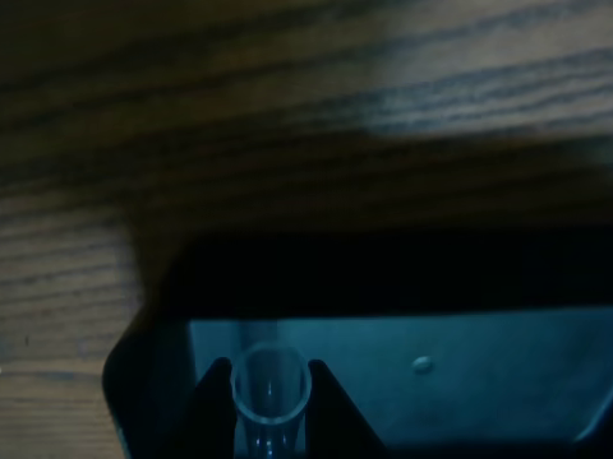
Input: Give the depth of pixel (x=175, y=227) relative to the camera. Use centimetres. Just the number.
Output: 11.6
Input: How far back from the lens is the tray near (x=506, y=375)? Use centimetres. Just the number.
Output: 16.0
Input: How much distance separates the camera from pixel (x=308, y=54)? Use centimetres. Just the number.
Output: 9.7
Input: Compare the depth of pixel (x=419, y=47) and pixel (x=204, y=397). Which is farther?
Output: pixel (x=419, y=47)
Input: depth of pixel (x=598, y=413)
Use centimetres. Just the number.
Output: 17.6
